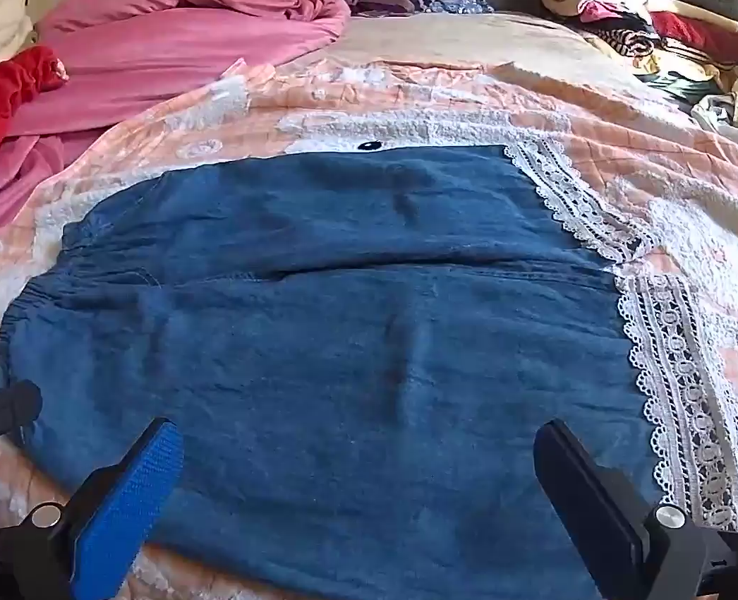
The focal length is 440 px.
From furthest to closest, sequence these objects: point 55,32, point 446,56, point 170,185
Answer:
point 446,56 → point 55,32 → point 170,185

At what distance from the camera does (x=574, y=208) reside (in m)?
0.346

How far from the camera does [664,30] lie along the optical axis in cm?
114.6

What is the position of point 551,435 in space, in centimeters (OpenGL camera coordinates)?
(4.6, -3.4, -9.9)

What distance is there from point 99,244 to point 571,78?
0.832 meters

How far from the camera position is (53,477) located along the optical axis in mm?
186

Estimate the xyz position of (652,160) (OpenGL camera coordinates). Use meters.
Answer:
(0.335, 0.164, -0.412)

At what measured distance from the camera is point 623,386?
8.24 inches

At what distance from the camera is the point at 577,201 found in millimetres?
354

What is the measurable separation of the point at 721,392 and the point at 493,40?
1.101 metres

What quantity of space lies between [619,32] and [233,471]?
1783 millimetres

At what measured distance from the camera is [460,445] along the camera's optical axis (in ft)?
0.647

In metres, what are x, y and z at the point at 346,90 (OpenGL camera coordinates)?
(-0.030, 0.299, -0.567)

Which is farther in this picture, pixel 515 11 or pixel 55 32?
pixel 515 11

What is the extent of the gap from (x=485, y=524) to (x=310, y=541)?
7.9 cm

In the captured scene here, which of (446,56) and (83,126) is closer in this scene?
(83,126)

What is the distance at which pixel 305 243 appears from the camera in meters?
0.295

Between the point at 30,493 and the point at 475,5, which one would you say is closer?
the point at 30,493

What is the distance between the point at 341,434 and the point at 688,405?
0.195 metres

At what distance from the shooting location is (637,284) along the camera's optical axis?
0.251 m

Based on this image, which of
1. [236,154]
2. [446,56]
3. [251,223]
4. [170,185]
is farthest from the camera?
[446,56]

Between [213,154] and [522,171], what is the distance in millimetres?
362

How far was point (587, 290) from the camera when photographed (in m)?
0.254
